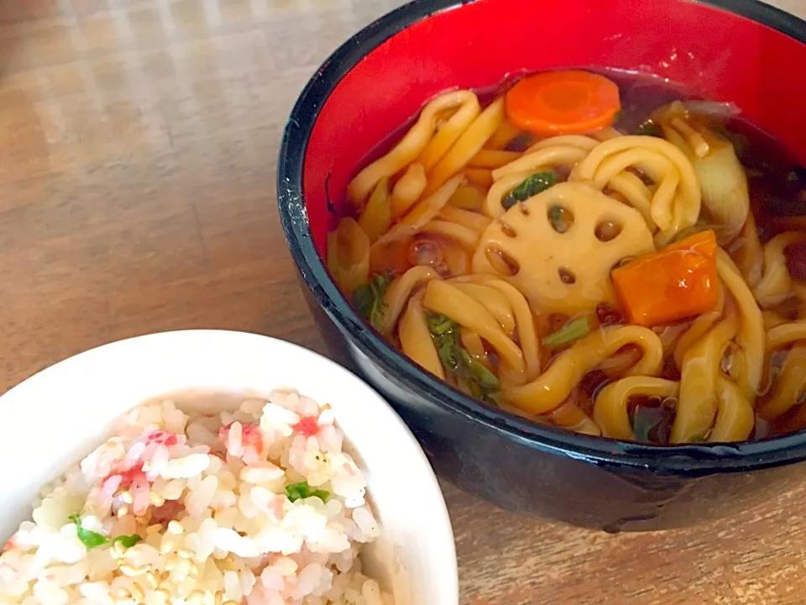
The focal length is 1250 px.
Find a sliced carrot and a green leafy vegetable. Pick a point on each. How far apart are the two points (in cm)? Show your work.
Sliced carrot: pixel (562, 102), depth ≈ 43.6 cm
Green leafy vegetable: pixel (461, 360), depth ≈ 37.5 cm
Gap across the image ≈ 9.5 cm
Depth gap = 43.6 − 37.5 = 6.1 cm
Distance = √(gap across the image² + depth gap²) = √(9.5² + 6.1²) = 11.3 cm
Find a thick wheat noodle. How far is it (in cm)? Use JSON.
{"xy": [584, 364], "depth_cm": 37.6}
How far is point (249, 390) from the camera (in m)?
0.359
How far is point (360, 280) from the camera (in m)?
0.393
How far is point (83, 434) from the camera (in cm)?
35.2
